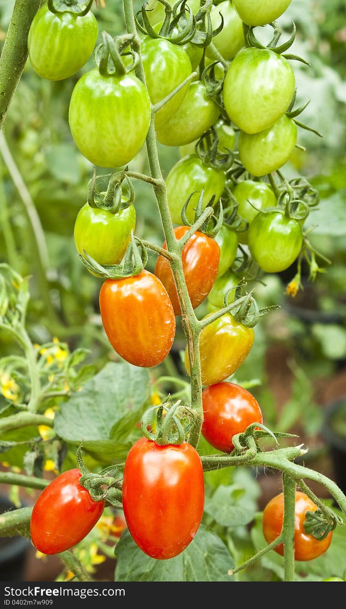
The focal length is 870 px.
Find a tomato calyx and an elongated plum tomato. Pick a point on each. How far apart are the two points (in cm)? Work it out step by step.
Tomato calyx: pixel (119, 269), depth ≈ 34.9 cm
Elongated plum tomato: pixel (162, 496), depth ≈ 34.1 cm
Offset across the image ≈ 9.1 cm
Depth offset = 34.9 - 34.1 = 0.8 cm
Total distance = √(offset across the image² + depth offset²) = √(9.1² + 0.8²) = 9.1 cm
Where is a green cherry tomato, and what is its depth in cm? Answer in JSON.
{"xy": [109, 117], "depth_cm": 32.5}
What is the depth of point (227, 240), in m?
0.416
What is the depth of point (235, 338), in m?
0.388
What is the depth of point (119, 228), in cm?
34.9
